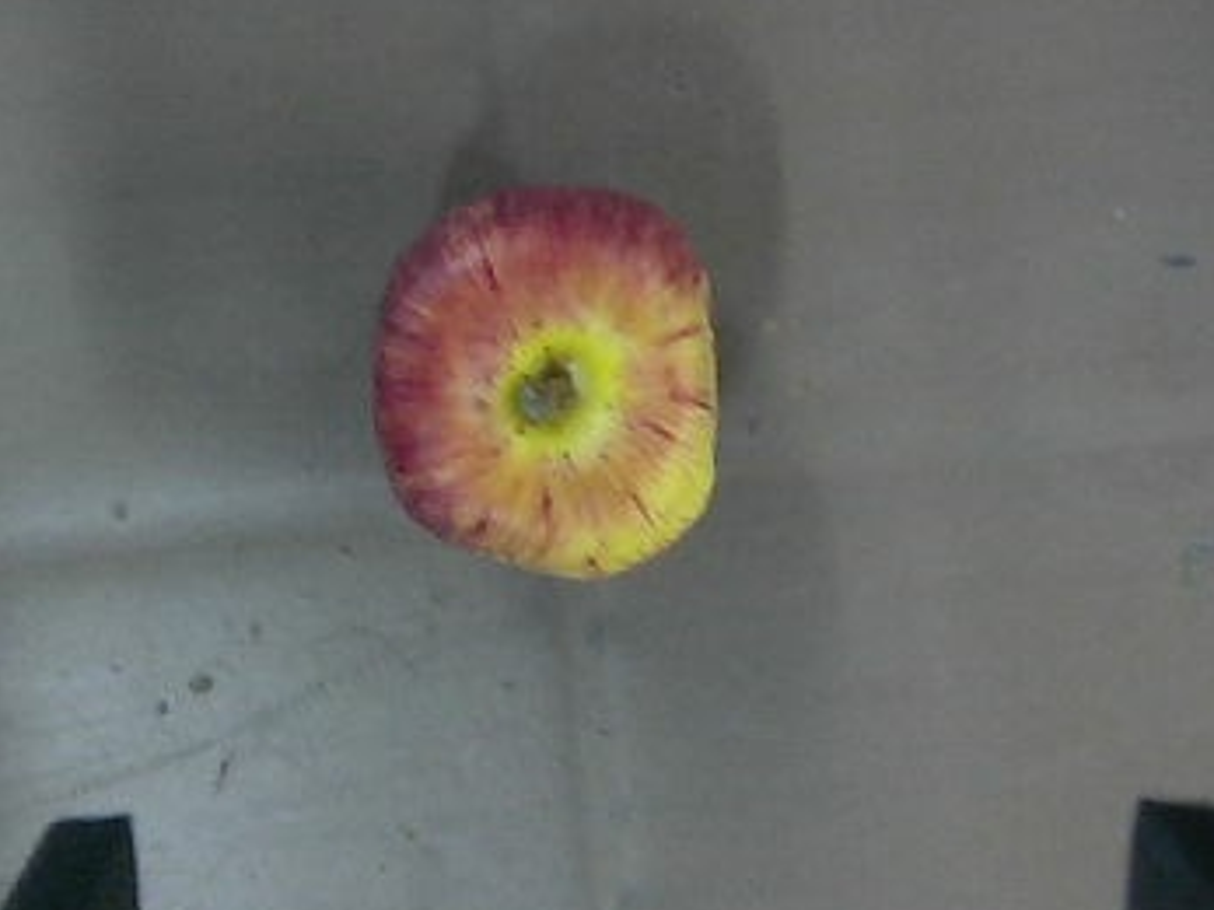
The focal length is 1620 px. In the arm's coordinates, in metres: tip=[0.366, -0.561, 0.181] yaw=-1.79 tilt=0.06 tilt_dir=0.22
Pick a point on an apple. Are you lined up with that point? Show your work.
Apple: at (547, 316)
Where the gripper would land: (596, 582)
Error right in the image ≈ -0.008 m
Error up in the image ≈ 0.045 m
Image right, in the arm's axes = (cos(yaw), sin(yaw)) = (cos(-1.79), sin(-1.79)) = (-0.217, -0.976)
Image up, in the arm's axes = (-sin(yaw), cos(yaw)) = (0.976, -0.217)
Move = error right × image right + error up × image up = -0.008 × (-0.217, -0.976) + 0.045 × (0.976, -0.217) = (0.046, -0.002) m
New position = tip + move = (0.366, -0.561) + (0.046, -0.002) = (0.412, -0.563) m
Length of the move = √(0.046² + (-0.002)²) = 0.046 m
Lined up (within 0.02 m)? 0.046 ≥ 0.02, so no
